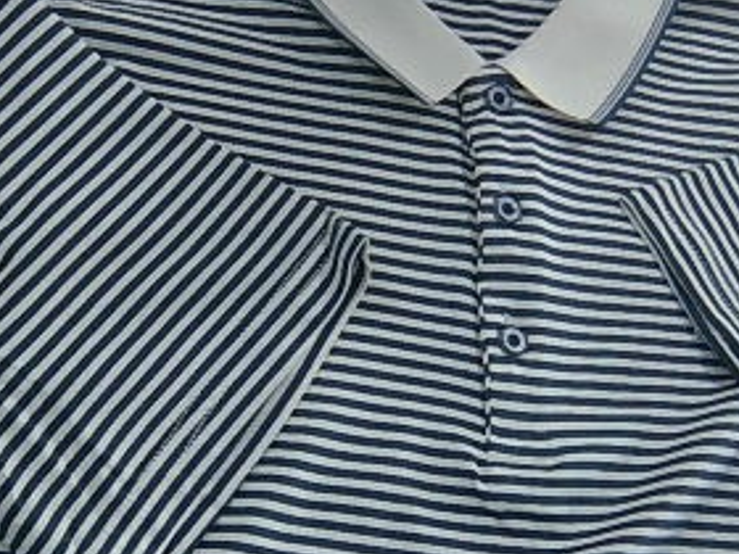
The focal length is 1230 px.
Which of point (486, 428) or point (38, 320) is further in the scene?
point (486, 428)

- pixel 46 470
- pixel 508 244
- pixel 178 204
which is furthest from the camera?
pixel 508 244

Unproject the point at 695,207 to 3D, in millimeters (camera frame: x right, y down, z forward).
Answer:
(126, -26, 510)

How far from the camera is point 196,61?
45.8 cm

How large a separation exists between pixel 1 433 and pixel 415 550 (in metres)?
0.143

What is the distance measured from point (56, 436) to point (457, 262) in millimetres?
164

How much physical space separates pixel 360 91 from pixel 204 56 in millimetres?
61

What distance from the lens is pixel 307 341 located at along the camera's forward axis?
428 mm

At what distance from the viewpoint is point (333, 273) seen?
440mm

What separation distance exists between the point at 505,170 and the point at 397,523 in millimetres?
144

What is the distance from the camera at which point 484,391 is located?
1.447 feet

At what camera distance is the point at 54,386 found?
1.254 ft

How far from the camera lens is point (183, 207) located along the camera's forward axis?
0.430 metres

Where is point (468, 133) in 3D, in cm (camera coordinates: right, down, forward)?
(3.6, -5.4, 48.3)

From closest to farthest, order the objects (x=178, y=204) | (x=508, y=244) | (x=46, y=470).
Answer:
(x=46, y=470) → (x=178, y=204) → (x=508, y=244)

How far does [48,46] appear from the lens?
433 millimetres

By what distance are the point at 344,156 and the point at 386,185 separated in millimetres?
19

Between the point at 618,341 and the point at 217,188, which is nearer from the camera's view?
the point at 217,188

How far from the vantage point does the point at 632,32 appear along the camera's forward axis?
52.5cm

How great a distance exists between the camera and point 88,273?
1.334 ft

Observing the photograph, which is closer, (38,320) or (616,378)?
(38,320)

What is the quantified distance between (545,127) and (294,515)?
0.190 m

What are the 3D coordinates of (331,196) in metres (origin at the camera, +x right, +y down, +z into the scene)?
(-0.014, -0.029, 0.457)
